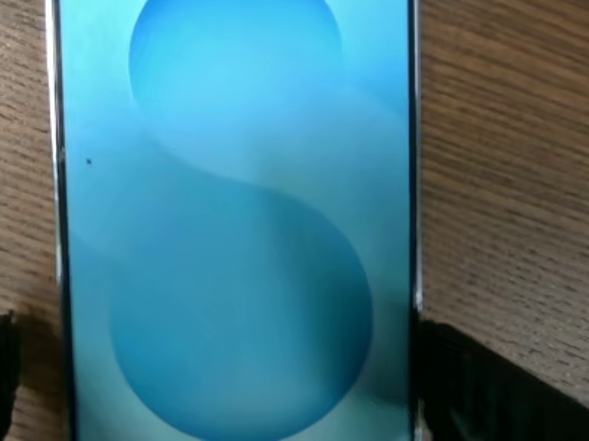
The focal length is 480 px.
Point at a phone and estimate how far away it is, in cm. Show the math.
Location: (232, 50)
Endpoints: (55, 177), (415, 172)
Apparent size = √((415 − 55)² + (177 − 172)²) = 360 px
True size ≈ 6.9 cm
Distance = focal length × true size ÷ apparent size = 480 × 6.9 ÷ 360 = 9.2 cm
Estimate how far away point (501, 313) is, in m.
0.104
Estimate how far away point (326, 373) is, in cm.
9.0
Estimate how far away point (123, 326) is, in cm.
8.9
